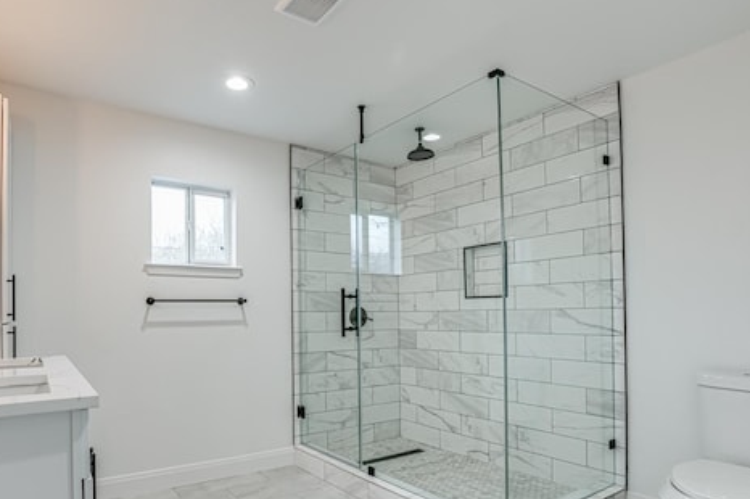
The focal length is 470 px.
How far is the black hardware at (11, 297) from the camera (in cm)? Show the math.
Edges: (11, 274), (12, 319)
True size ≈ 23.2 cm
Size in the image = √((12 - 11)² + (319 - 274)²) = 45 px
Depth = focal length × true size / size in the image = 470 × 23.2 / 45 = 242.3 cm
